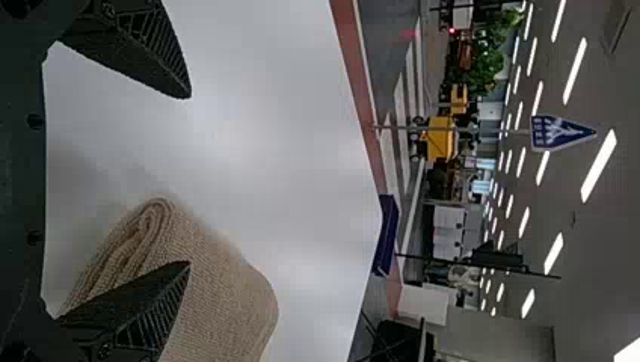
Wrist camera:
**Question:** How much distance separates the camera from point (615,71) (meters)?
**Answer:** The distance between the lens and point (615,71) is 4.13 m.

**Question:** Is the separation between point (518,144) and the camera under 10 m?
**Answer:** yes

**Question:** What distance separates point (86,49) from the camera (meters)?
**Answer:** Seen from the camera, point (86,49) lies at a depth of 0.13 m.

**Question:** What is the distance between point (349,23) and point (86,49), measured point to point (meters)?
**Answer:** The vector from point (349,23) to point (86,49) has a length of 3.03 m.

**Question:** Let me check the distance from point (358,24) to point (163,98). (Unit: meters)
**Answer:** Between point (358,24) and point (163,98), the distance is 3.16 m.

**Question:** How much farther into the scene does point (349,23) lie than point (163,98) (meters)?
**Answer:** How much farther point (349,23) is than point (163,98) from the camera: 2.61 m.

**Question:** camera to point (358,24) distance pls
(Unit: meters)
**Answer:** The camera is separated from point (358,24) by 3.02 m.

**Question:** How far away from the viewer does point (461,79) sit (meters)?
**Answer:** The camera sees point (461,79) at a depth of 8.00 m.

